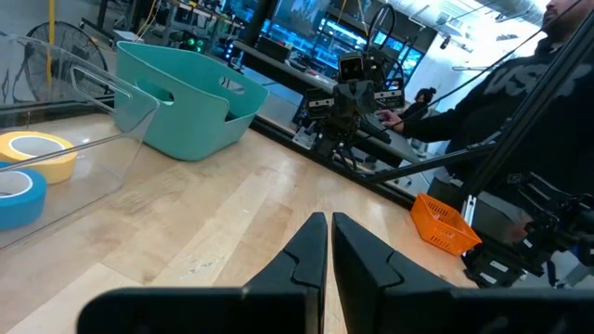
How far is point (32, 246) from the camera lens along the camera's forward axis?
0.24 metres

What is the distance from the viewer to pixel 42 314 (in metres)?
0.20

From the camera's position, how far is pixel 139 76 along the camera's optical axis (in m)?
0.40

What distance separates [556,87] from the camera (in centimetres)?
64.1

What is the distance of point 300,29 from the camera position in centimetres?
120.2

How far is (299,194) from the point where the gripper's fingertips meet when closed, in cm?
43.8

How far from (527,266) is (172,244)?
0.89 metres

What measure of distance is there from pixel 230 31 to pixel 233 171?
13.784 ft

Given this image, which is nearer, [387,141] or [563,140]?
[563,140]

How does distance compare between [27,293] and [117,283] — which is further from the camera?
[117,283]

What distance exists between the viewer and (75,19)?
3.06 metres

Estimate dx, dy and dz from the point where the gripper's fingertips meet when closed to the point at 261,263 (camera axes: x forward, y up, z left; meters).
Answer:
(0.236, -0.088, 0.054)

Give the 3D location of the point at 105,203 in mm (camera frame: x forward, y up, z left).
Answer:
(316, -36, 206)

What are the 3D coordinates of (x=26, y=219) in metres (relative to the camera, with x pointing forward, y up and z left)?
(0.248, -0.041, 0.228)

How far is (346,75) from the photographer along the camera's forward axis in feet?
1.90

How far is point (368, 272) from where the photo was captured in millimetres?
65

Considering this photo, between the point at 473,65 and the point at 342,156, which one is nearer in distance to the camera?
the point at 342,156

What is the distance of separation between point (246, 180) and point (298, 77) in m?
0.66

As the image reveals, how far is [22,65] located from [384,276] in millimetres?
475

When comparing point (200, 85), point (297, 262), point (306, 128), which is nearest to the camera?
point (297, 262)

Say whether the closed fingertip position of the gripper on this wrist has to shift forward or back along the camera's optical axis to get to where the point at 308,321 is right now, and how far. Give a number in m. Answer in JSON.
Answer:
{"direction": "back", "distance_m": 0.072}

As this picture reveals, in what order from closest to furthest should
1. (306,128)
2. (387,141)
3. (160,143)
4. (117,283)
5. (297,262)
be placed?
(297,262), (117,283), (160,143), (306,128), (387,141)

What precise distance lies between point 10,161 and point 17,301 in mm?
138

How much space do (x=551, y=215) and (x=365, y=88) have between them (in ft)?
2.07

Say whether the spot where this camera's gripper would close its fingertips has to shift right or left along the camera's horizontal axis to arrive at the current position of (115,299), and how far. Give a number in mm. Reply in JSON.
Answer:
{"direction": "left", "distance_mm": 32}

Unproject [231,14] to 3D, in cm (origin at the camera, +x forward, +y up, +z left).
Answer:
(401.4, 209.5, 91.2)

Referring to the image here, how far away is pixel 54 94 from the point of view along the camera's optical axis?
1.339 feet
